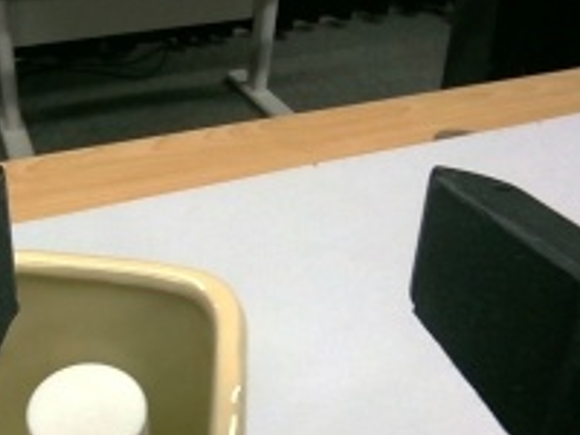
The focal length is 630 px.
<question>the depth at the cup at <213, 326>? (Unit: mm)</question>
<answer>approx. 153 mm</answer>
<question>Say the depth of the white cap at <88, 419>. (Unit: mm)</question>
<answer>approx. 126 mm</answer>
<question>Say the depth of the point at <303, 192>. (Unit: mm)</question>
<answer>approx. 401 mm</answer>
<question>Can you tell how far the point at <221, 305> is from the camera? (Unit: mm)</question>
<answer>approx. 152 mm</answer>
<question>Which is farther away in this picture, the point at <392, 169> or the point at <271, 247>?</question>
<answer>the point at <392, 169></answer>
